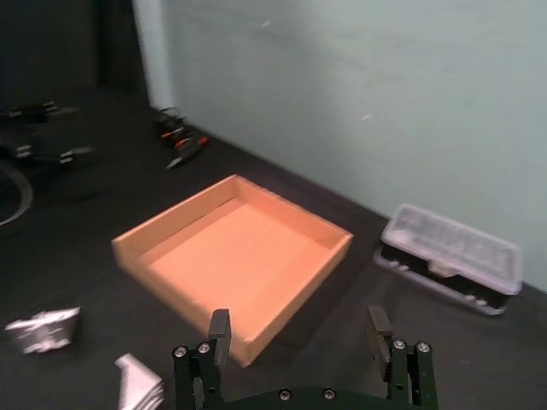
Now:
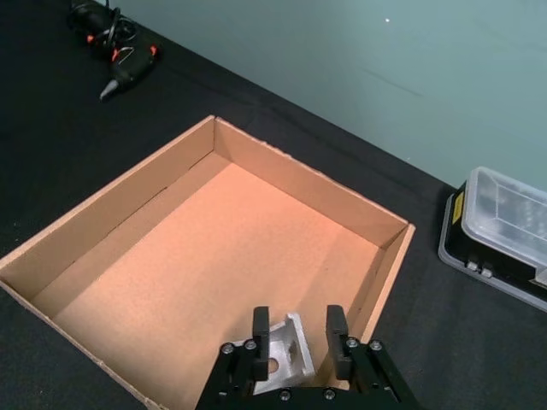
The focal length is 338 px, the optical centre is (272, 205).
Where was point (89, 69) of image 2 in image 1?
[163, 152]
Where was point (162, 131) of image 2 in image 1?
[204, 186]
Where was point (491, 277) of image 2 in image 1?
[406, 270]
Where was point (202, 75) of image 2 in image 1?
[232, 155]
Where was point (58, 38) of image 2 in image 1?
[146, 135]
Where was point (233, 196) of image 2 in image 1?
[244, 221]
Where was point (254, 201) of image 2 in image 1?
[256, 224]
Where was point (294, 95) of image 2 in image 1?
[305, 171]
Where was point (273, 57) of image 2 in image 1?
[288, 145]
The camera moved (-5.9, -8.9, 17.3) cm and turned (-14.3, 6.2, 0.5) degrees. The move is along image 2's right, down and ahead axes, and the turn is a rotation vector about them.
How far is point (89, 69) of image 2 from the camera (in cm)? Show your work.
Match in image 1: (163, 152)
Lens distortion: small
Without the rotation = (163, 152) rotated by (14.3, -6.2, -0.5) degrees = (110, 57)
Parallax in x = 110 - 89 = 21 px
Pixels from centre = 110 - 272 = -162 px
Depth = (focal length * move right - pixels from centre * move ahead) / parallax = (338 * (-5.9) - (-162) * 17.3) / 21 = (-1994.2 - (-2802.6)) / 21 = 808.4 / 21 = 38.5 cm
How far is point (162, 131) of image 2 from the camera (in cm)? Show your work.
Match in image 1: (204, 186)
Lens distortion: small
Without the rotation = (204, 186) rotated by (14.3, -6.2, -0.5) degrees = (160, 97)
Parallax in y = 97 - 131 = -34 px
Pixels from centre = 97 - 205 = -108 px
Depth = (focal length * move down - pixels from centre * move ahead) / parallax = (338 * (-8.9) - (-108) * 17.3) / (-34) = (-3008.2 - (-1868.4)) / (-34) = -1139.8 / (-34) = 33.5 cm
